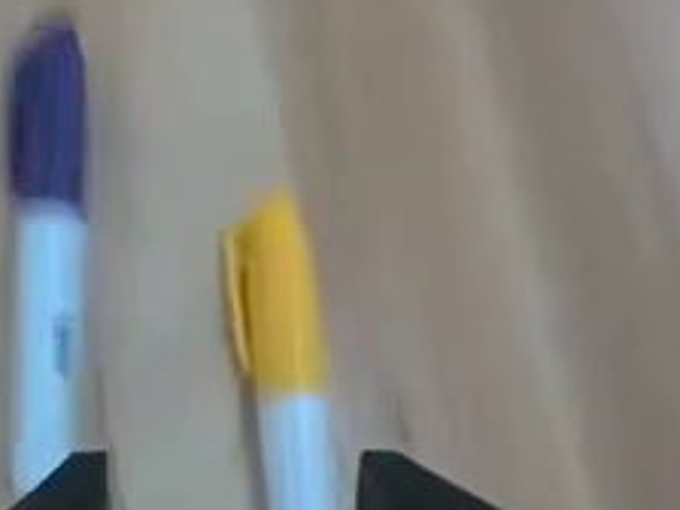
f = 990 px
Along the camera's viewing axis, the yellow-capped marker at column 286, row 447 is 172 mm out.
Ranking the purple-capped marker at column 47, row 283 and pixel column 584, row 238 by depth, the farther comes out as pixel column 584, row 238.
Behind pixel column 122, row 314, at a greater camera distance, sits pixel column 484, row 101, by 34 mm.
In camera coordinates, pixel column 626, row 384 has a depth of 203 mm.
Looking through the camera, pixel column 271, row 359 is about 175 mm away.
Pixel column 535, row 226 lies at roughly 207 mm from the camera.
